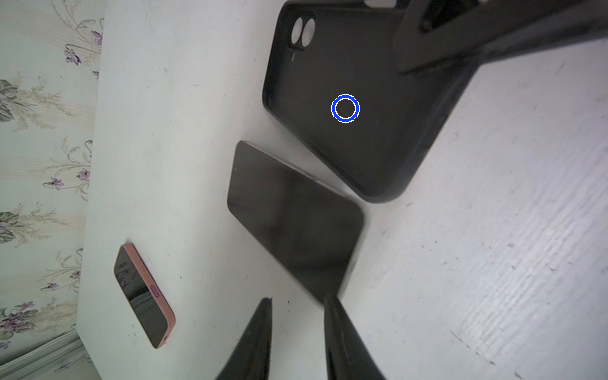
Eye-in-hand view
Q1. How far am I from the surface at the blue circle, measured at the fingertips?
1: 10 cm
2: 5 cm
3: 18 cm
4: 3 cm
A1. 1: 10 cm

